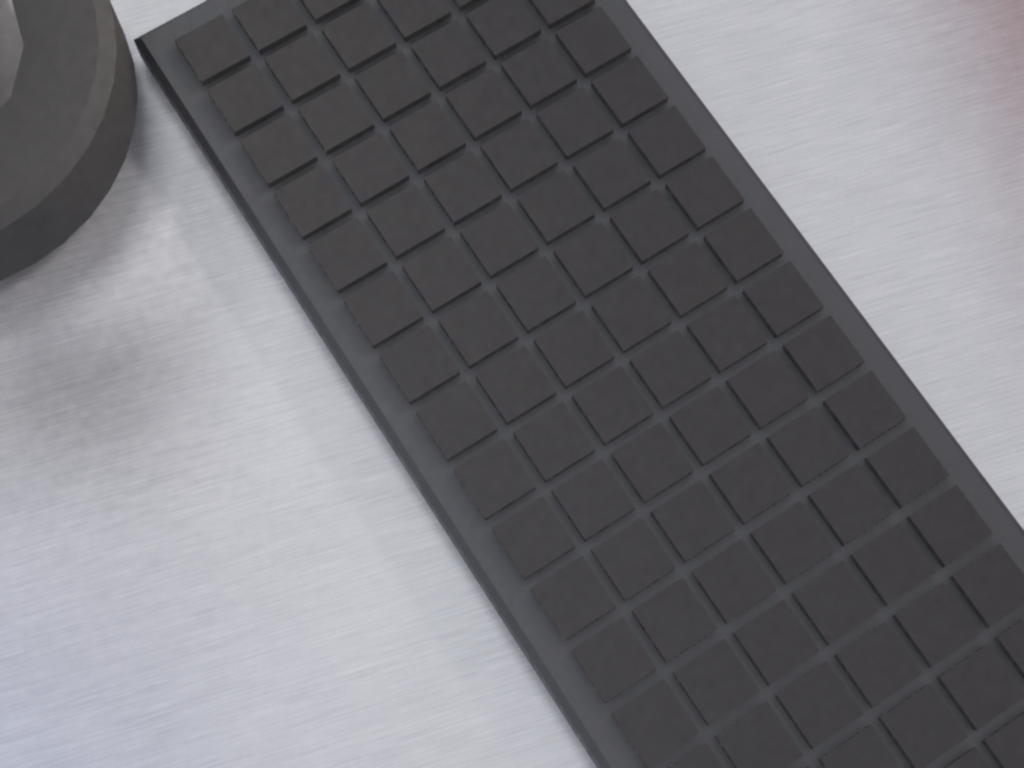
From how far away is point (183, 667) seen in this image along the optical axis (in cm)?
41.1

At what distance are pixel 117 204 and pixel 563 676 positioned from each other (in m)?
0.189

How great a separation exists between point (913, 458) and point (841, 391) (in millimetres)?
26

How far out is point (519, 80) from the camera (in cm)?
44.6

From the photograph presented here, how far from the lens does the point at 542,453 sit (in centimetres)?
41.3

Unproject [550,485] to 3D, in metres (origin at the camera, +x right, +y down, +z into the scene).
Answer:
(0.010, 0.027, 0.413)

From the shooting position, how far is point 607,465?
0.415 metres

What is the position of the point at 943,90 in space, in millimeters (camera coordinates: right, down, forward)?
(130, -89, 466)

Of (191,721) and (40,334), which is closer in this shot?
(191,721)

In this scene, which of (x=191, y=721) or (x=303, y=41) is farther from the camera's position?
(x=303, y=41)

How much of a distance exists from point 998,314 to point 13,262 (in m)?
0.281

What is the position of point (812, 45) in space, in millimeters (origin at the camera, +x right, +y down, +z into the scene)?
(91, -103, 470)

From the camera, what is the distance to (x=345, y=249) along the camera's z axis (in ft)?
1.408

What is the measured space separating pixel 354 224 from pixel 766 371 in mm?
121

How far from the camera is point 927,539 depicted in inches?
16.05

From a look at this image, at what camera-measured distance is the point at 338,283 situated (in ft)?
1.399

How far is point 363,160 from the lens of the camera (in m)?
0.437

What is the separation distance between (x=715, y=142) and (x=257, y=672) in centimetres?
19.6

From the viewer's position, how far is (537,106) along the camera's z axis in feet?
1.465

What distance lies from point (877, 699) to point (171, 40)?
27.1cm
